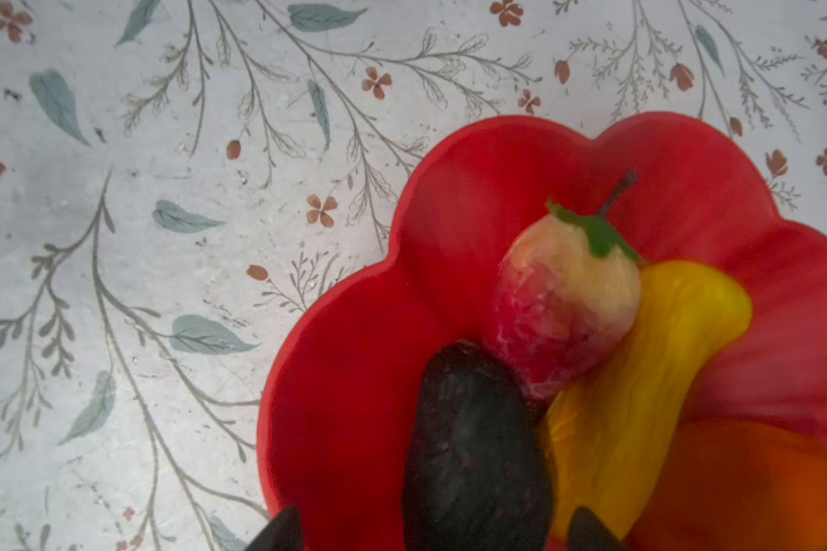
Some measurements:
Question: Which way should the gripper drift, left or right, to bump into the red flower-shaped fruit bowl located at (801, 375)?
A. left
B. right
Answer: B. right

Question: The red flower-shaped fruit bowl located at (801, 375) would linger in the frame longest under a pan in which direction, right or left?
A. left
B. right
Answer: B. right

